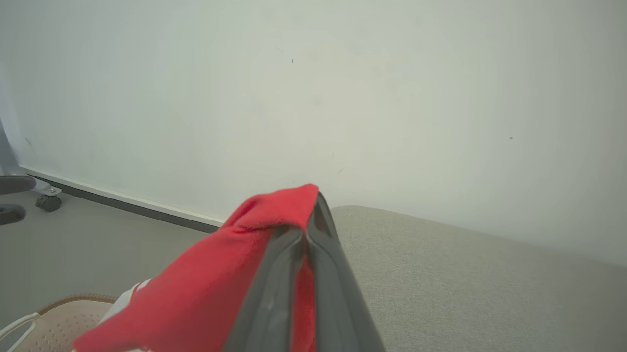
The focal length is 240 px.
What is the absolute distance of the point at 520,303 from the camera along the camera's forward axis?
0.347m

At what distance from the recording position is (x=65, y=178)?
2.679 ft

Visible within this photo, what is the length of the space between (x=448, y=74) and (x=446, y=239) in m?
0.364

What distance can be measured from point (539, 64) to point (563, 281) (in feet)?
1.448

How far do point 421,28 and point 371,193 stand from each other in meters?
0.402

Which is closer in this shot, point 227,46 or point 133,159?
point 227,46

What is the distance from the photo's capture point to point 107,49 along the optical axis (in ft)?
1.993

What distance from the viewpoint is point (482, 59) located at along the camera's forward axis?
499 mm

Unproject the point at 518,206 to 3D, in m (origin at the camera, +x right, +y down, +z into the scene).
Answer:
(0.549, 0.033, 0.630)

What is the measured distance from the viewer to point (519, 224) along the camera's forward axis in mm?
652

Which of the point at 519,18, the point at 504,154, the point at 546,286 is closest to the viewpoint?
the point at 546,286

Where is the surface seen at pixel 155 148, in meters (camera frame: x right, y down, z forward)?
(-0.489, -0.140, 0.722)

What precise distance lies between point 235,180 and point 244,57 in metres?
0.338

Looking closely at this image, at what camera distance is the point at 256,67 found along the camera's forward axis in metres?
0.580

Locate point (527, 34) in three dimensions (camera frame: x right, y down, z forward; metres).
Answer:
(0.435, -0.328, 0.464)

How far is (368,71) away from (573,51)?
42.4 cm

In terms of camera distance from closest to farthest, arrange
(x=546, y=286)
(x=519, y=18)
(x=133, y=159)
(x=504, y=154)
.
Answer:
(x=546, y=286) → (x=519, y=18) → (x=504, y=154) → (x=133, y=159)

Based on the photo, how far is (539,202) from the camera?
0.614m

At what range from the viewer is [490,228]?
67.1 cm

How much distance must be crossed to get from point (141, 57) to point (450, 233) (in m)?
0.867

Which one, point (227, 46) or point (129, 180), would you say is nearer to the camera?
point (227, 46)

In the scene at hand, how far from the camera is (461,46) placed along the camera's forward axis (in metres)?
0.496

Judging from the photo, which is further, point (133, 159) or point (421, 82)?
point (133, 159)
